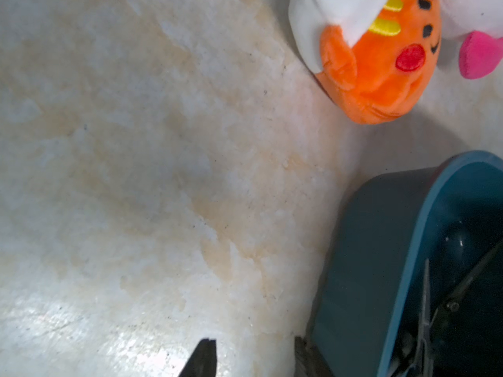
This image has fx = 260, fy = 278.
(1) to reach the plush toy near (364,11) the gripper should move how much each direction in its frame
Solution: right by 4.4 cm, then up by 10.5 cm, then forward by 7.1 cm
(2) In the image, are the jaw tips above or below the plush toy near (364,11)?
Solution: below
